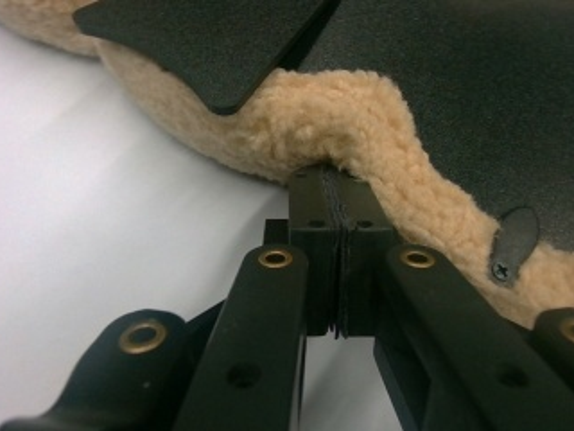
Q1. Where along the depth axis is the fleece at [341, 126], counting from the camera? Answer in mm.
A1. 106 millimeters

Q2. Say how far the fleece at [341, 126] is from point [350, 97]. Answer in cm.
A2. 1.1 centimeters

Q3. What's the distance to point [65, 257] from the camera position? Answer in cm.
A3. 12.0 centimeters

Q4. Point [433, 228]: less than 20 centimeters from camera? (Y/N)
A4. Y

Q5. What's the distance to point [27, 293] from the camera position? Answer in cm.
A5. 11.5 centimeters

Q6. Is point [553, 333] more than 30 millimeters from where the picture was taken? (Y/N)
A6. Y

